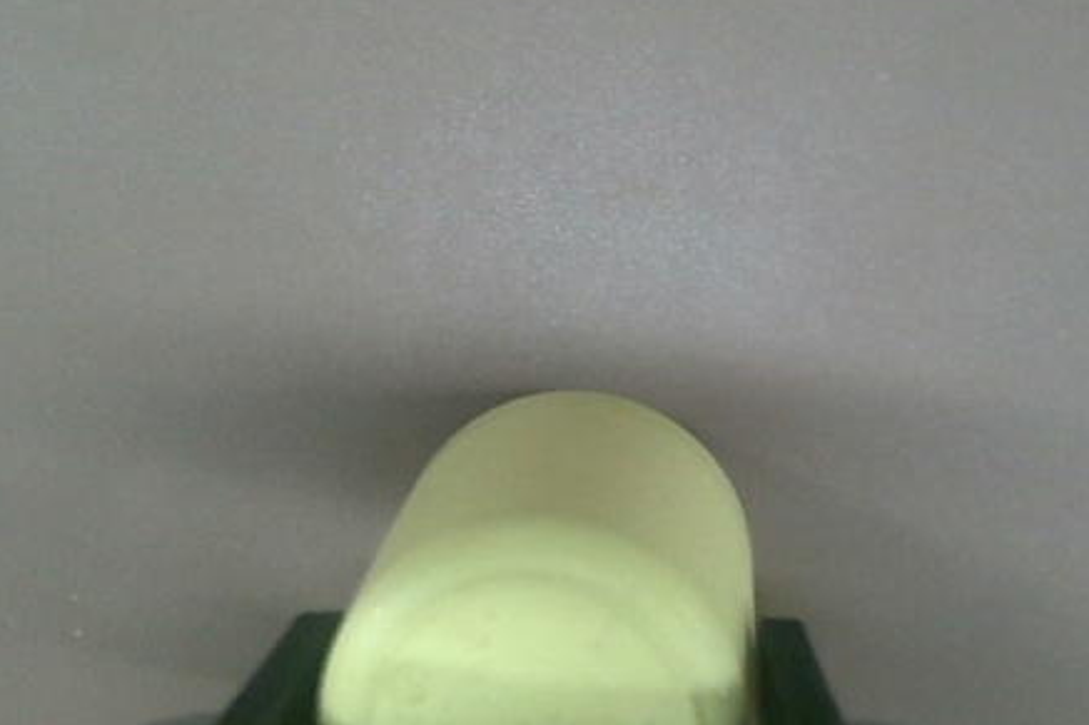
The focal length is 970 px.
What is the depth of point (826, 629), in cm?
20.3
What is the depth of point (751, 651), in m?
0.140
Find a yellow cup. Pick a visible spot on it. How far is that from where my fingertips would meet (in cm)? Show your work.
Where the fingertips would meet: pixel (558, 663), depth ≈ 16.4 cm
Yellow cup: pixel (534, 706), depth ≈ 12.2 cm
Forward = object depth - fingertip depth = 12.2 - 16.4 = -4.2 cm
Right of the fingertips ≈ 0.0 cm
Down from the fingertips ≈ -1.0 cm
Distance = √(forward² + right² + down²) = √((-4.2)² + 0.0² + (-1.0)²) = 4.3 cm
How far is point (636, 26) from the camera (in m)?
0.204
